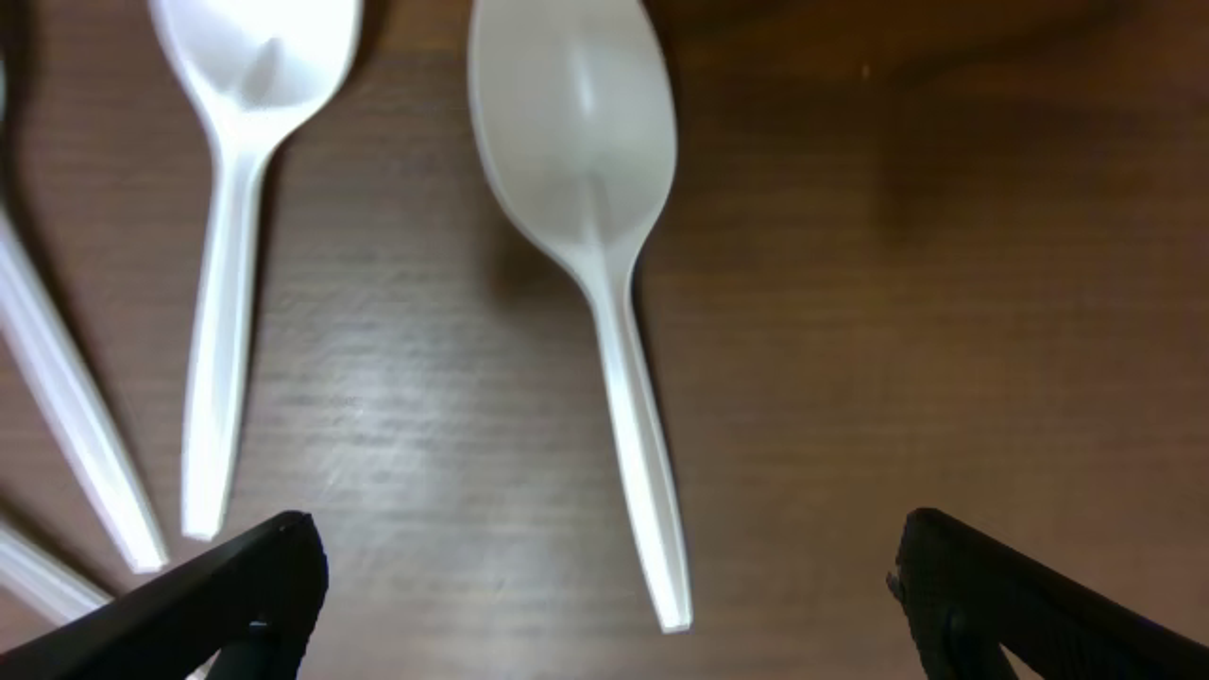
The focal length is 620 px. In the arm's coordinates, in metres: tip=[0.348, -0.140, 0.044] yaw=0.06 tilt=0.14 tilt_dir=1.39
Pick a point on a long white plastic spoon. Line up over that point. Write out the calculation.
Long white plastic spoon: at (40, 342)
Going straight down, the gripper lands at: (592, 416)
Gap right in the image ≈ -0.128 m
Gap up in the image ≈ 0.018 m
Image right, in the arm's axes = (cos(yaw), sin(yaw)) = (cos(0.06), sin(0.06)) = (0.998, 0.060)
Image up, in the arm's axes = (-sin(yaw), cos(yaw)) = (-0.060, 0.998)
Move = gap right × image right + gap up × image up = -0.128 × (0.998, 0.060) + 0.018 × (-0.060, 0.998) = (-0.129, 0.010) m
Target = tip + move = (0.348, -0.140) + (-0.129, 0.010) = (0.219, -0.130) m
Length of the move = √((-0.129)² + 0.010²) = 0.129 m
Already lined up (within 0.02 m)? 0.129 ≥ 0.02, so no
